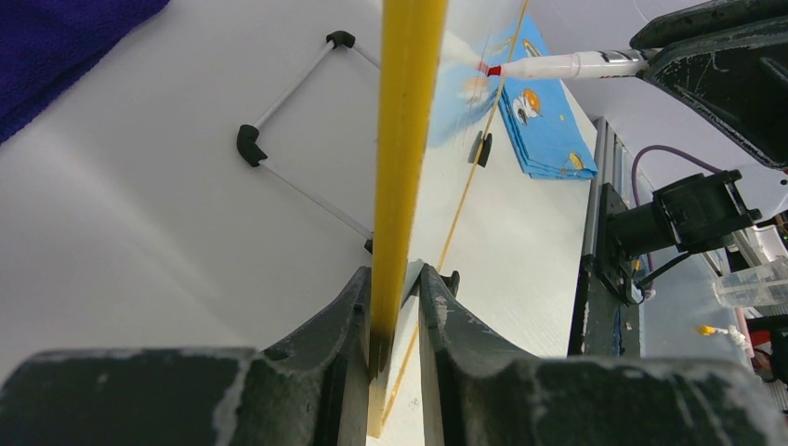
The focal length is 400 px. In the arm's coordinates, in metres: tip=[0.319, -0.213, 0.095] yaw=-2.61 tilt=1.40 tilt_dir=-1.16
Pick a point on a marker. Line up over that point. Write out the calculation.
Marker: pixel (622, 62)
Where the gripper would land: (291, 324)
Error right in the image ≈ 0.047 m
Error up in the image ≈ 0.070 m
Image right, in the arm's axes = (cos(yaw), sin(yaw)) = (cos(-2.61), sin(-2.61)) = (-0.862, -0.507)
Image up, in the arm's axes = (-sin(yaw), cos(yaw)) = (0.507, -0.862)
Move = error right * image right + error up * image up = 0.047 * (-0.862, -0.507) + 0.070 * (0.507, -0.862) = (-0.005, -0.084) m
Goal = tip + move = (0.319, -0.213) + (-0.005, -0.084) = (0.314, -0.297) m
Distance to move = sqrt((-0.005)^2 + (-0.084)^2) = 0.084 m
Already lined up (within 0.02 m)? 0.084 >= 0.02, so no
